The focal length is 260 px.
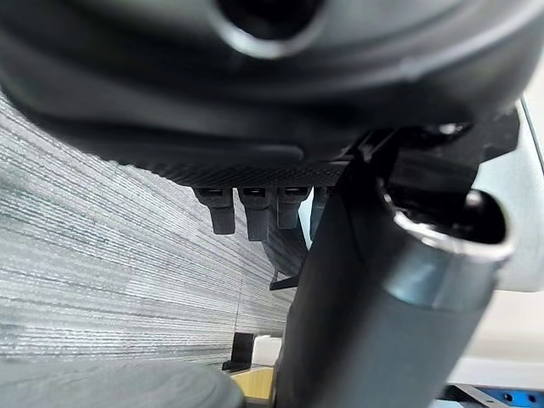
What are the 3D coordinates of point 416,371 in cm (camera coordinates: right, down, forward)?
(3.7, 4.3, 7.1)

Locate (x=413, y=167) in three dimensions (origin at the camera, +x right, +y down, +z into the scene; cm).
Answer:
(3.2, -1.2, 6.3)

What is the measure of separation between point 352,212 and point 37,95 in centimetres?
7.5

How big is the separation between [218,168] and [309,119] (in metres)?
0.032

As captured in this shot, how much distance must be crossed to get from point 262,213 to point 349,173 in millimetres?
92

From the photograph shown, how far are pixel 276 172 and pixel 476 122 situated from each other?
0.176 ft

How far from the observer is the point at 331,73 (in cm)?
4.9

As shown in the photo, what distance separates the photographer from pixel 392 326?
6.7 centimetres

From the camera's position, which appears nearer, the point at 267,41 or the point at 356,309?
the point at 267,41

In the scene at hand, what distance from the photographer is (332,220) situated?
2.88 inches

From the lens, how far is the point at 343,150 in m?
0.066

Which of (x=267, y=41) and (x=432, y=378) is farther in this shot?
(x=432, y=378)

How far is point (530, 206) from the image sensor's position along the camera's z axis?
0.675 meters

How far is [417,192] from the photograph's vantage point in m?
0.066

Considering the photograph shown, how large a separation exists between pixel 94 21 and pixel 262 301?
2.645ft

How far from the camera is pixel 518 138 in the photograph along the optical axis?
0.065 meters

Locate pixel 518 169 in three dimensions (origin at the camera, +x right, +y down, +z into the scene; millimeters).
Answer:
(587, -113, 635)

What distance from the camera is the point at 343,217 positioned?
70 millimetres

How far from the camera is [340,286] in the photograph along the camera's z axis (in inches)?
2.84
